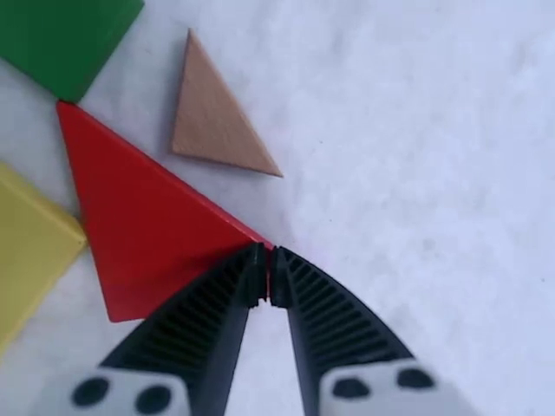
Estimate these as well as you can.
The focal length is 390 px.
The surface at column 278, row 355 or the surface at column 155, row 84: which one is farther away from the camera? the surface at column 278, row 355
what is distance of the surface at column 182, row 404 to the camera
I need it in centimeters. 7.1 cm
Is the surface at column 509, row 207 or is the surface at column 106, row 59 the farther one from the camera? the surface at column 509, row 207
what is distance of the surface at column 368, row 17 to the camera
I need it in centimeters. 12.2 cm
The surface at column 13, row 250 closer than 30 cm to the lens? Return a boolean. true
